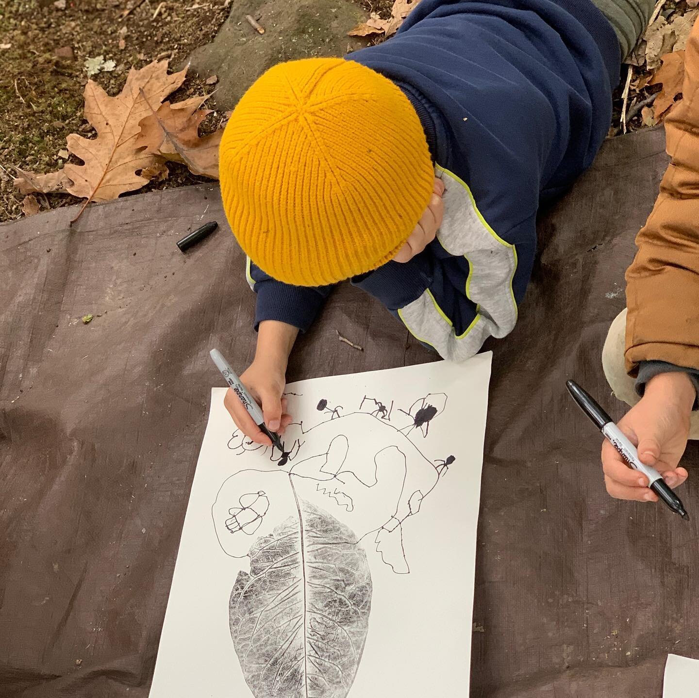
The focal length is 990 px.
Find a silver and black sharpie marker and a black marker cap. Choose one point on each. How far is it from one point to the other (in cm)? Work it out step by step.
Silver and black sharpie marker: at (625, 448), depth ≈ 79.4 cm
Black marker cap: at (588, 404), depth ≈ 83.6 cm
Difference across the image ≈ 3.8 cm
Depth difference = 83.6 - 79.4 = 4.2 cm
Straight-line distance = sqrt(difference across the image^2 + depth difference^2) = sqrt(3.8^2 + 4.2^2) = 5.7 cm
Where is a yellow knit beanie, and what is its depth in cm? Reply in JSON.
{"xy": [324, 171], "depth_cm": 73.1}
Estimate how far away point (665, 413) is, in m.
0.804
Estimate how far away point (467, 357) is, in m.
0.985
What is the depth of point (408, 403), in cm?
98.9
